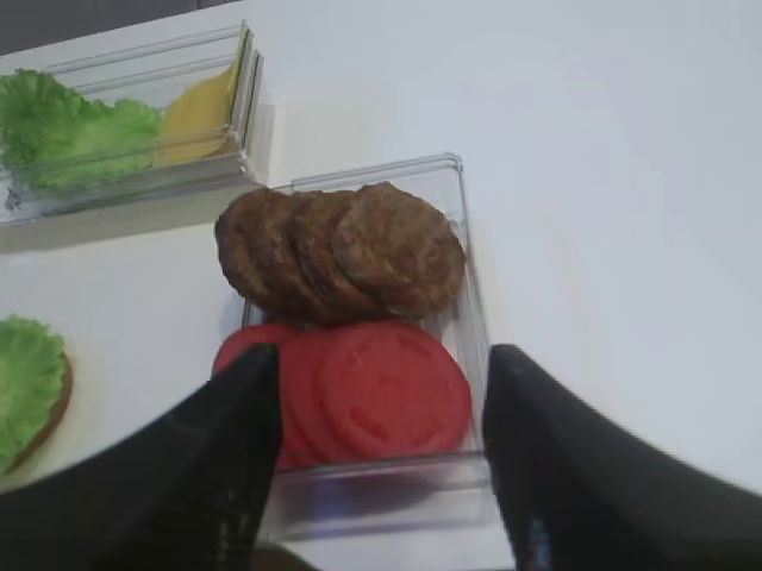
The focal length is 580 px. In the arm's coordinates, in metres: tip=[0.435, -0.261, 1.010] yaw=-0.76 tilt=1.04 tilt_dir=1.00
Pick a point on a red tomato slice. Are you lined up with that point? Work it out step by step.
Red tomato slice: at (393, 387)
Where the gripper would land if it went straight down: (504, 557)
Error right in the picture ~ -0.043 m
Error up in the picture ~ 0.077 m
Picture right, in the arm's axes = (cos(yaw), sin(yaw)) = (cos(-0.76), sin(-0.76)) = (0.725, -0.689)
Picture up, in the arm's axes = (-sin(yaw), cos(yaw)) = (0.689, 0.725)
Move = error right * picture right + error up * picture up = -0.043 * (0.725, -0.689) + 0.077 * (0.689, 0.725) = (0.022, 0.085) m
Goal = tip + move = (0.435, -0.261) + (0.022, 0.085) = (0.457, -0.176) m
Length of the move = sqrt(0.022**2 + 0.085**2) = 0.088 m
Lined up (within 0.02 m)? 0.088 >= 0.02, so no
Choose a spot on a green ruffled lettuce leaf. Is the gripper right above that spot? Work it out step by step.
Green ruffled lettuce leaf: at (32, 362)
Where the gripper would land if it went straight down: (504, 557)
Error right in the picture ~ -0.278 m
Error up in the picture ~ 0.120 m
Picture right, in the arm's axes = (cos(yaw), sin(yaw)) = (cos(-0.76), sin(-0.76)) = (0.725, -0.689)
Picture up, in the arm's axes = (-sin(yaw), cos(yaw)) = (0.689, 0.725)
Move = error right * picture right + error up * picture up = -0.278 * (0.725, -0.689) + 0.120 * (0.689, 0.725) = (-0.119, 0.279) m
Goal = tip + move = (0.435, -0.261) + (-0.119, 0.279) = (0.316, 0.018) m
Length of the move = sqrt((-0.119)**2 + 0.279**2) = 0.303 m
Lined up (within 0.02 m)? 0.303 >= 0.02, so no
